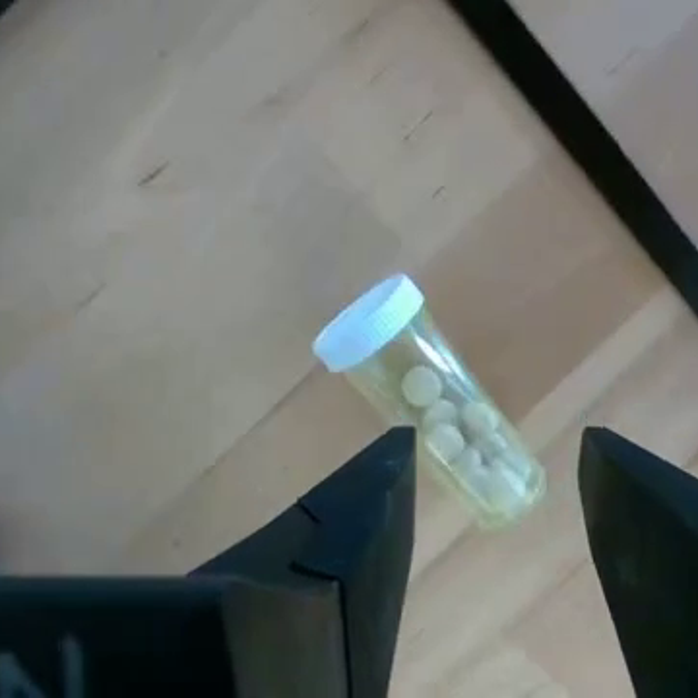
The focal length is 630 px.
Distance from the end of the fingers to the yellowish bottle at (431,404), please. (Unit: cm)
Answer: 4.0
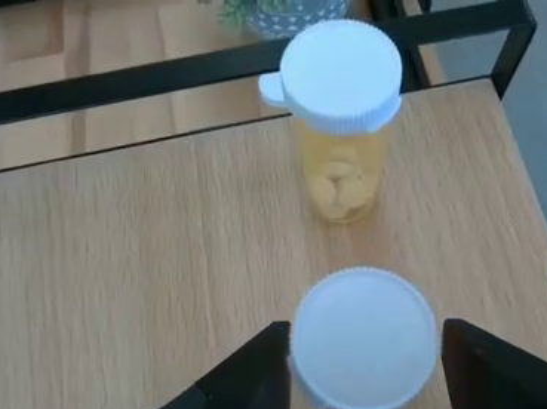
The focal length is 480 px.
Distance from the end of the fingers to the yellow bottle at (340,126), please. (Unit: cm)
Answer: 5.1
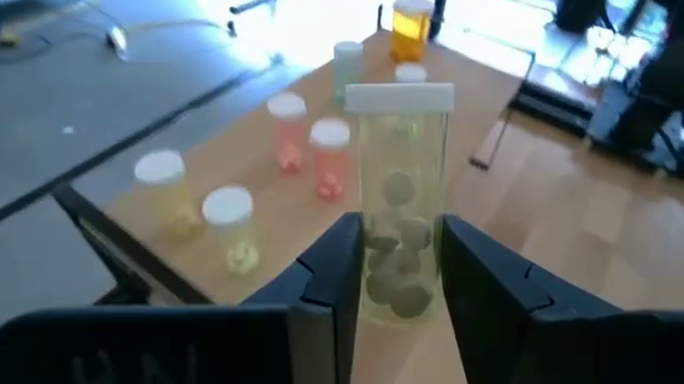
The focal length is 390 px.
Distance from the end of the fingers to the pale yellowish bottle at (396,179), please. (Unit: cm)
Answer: 1.9
